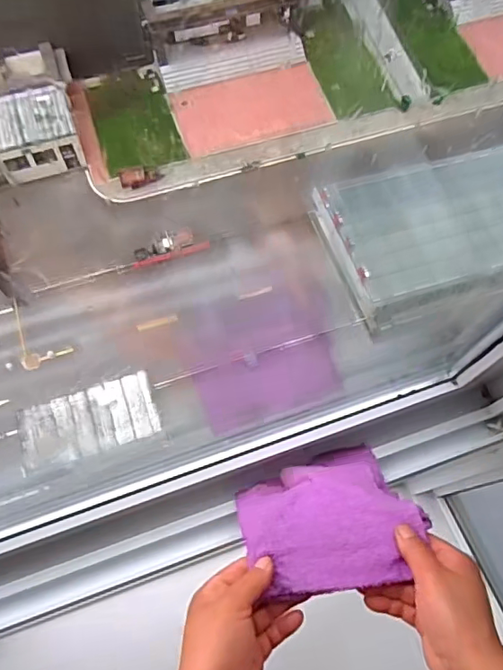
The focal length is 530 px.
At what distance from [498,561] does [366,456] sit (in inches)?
26.49

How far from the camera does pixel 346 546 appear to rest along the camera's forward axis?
435mm

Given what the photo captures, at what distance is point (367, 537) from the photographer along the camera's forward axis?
0.44m

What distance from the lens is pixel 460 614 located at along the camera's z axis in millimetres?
374

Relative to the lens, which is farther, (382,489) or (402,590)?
(382,489)

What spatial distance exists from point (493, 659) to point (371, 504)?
0.475 ft

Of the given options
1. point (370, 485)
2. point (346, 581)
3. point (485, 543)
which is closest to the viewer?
point (346, 581)

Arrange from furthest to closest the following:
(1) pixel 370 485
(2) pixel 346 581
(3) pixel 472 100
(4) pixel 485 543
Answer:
(4) pixel 485 543 → (3) pixel 472 100 → (1) pixel 370 485 → (2) pixel 346 581

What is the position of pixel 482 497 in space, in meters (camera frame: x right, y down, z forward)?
(0.460, 0.323, 1.056)

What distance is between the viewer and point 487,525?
105.3 centimetres

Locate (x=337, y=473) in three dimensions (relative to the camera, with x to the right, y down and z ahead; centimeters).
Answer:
(8.7, 14.1, 53.9)

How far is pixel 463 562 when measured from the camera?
0.42 metres

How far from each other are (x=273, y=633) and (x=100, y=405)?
0.51 meters

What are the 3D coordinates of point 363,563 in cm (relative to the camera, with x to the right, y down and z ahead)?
(9.1, 18.5, 43.1)

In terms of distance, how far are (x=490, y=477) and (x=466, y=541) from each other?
0.14 m

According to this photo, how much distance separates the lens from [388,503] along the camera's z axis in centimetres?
47.0

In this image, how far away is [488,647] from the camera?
363 mm

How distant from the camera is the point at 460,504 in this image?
1074 mm

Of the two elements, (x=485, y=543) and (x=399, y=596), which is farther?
(x=485, y=543)

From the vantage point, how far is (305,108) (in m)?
1.10

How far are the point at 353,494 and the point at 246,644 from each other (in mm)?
165

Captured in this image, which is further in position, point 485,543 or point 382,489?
point 485,543

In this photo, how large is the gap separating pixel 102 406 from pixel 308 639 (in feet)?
1.97
